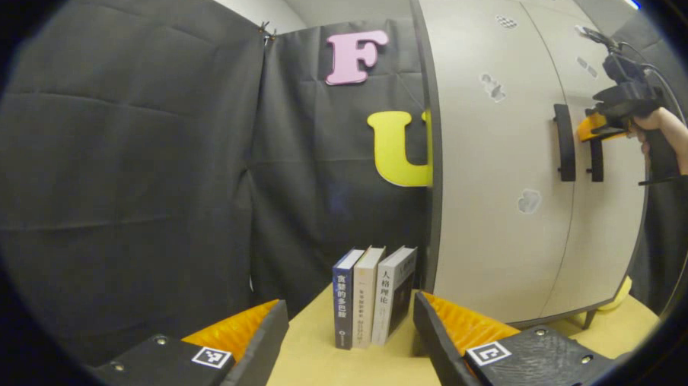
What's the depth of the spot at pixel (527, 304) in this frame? 32.3 cm
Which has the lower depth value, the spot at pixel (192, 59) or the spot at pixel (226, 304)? the spot at pixel (192, 59)
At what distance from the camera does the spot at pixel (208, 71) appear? 74.7 cm
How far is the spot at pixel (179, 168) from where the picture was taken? 69.3 cm
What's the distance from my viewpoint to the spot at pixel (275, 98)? 96.0 cm
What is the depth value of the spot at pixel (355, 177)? 92.2 cm
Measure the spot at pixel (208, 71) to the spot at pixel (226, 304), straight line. 107.4 cm
